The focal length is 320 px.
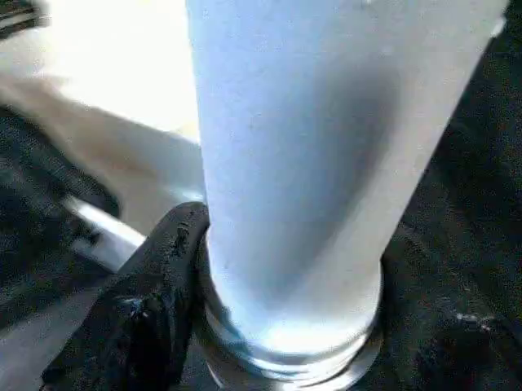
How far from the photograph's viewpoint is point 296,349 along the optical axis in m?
0.07

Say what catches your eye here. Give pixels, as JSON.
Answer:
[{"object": "leg", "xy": [327, 162]}]
